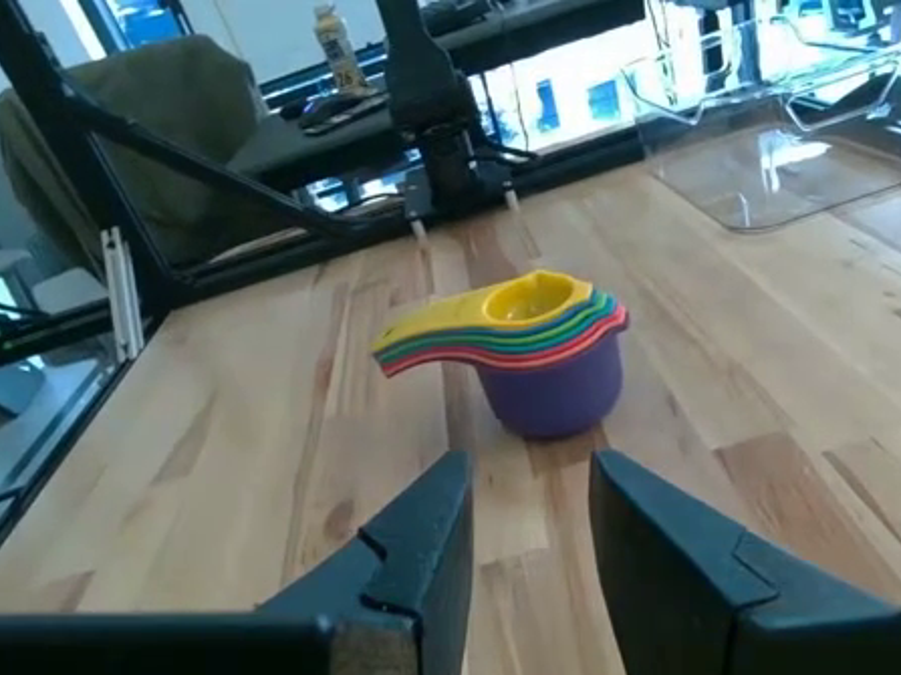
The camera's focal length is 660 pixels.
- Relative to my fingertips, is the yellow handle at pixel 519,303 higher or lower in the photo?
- In the photo, the yellow handle at pixel 519,303 appears higher than the fingertips.
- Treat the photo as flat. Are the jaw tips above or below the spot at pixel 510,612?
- In the photo, the jaw tips are above the spot at pixel 510,612.
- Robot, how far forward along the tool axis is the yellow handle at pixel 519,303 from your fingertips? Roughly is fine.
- Something like 10 in.
